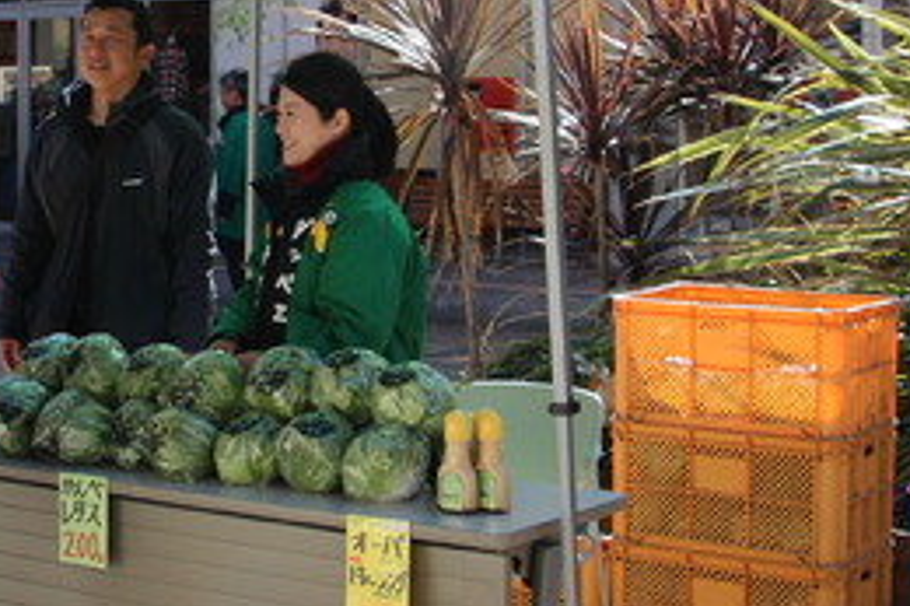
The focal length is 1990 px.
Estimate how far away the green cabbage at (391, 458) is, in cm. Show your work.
Edges: (341, 463), (431, 463)
True span ≈ 18.4 cm
Span in the image = 431 − 341 = 90 px
Depth = focal length × true span / span in the image = 1990 × 18.4 / 90 = 406.8 cm
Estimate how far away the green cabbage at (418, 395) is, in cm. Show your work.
Edges: (370, 400), (456, 400)
True span ≈ 17.8 cm
Span in the image = 456 − 370 = 86 px
Depth = focal length × true span / span in the image = 1990 × 17.8 / 86 = 411.9 cm
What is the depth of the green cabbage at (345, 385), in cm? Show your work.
Edges: (368, 351), (345, 422)
True span ≈ 16.1 cm
Span in the image = √((368 − 345)² + (422 − 351)²) = 75 px
Depth = focal length × true span / span in the image = 1990 × 16.1 / 75 = 427.2 cm
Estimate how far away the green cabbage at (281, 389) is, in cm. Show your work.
Edges: (283, 346), (284, 422)
True span ≈ 16.6 cm
Span in the image = √((284 − 283)² + (422 − 346)²) = 76 px
Depth = focal length × true span / span in the image = 1990 × 16.6 / 76 = 434.7 cm
